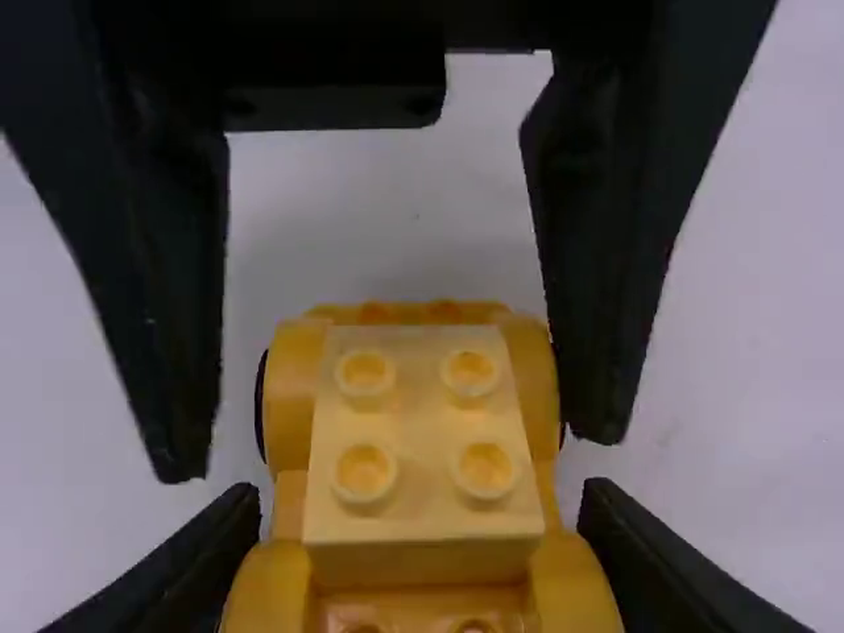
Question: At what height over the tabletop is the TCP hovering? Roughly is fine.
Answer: 2 cm.

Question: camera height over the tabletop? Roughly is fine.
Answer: 11 cm.

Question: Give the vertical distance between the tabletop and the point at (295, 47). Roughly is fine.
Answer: 7 cm.

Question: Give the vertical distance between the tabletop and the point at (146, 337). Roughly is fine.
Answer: 6 cm.

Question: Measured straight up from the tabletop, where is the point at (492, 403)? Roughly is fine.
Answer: 4 cm.

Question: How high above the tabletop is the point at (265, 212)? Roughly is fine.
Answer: 0 cm.

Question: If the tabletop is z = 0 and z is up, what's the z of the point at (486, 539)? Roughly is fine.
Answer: 4 cm.

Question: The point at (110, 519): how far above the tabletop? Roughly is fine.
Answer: 0 cm.

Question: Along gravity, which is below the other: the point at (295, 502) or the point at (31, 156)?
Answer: The point at (295, 502).

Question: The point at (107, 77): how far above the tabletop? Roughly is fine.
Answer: 8 cm.

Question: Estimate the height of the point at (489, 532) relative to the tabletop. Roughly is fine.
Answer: 4 cm.

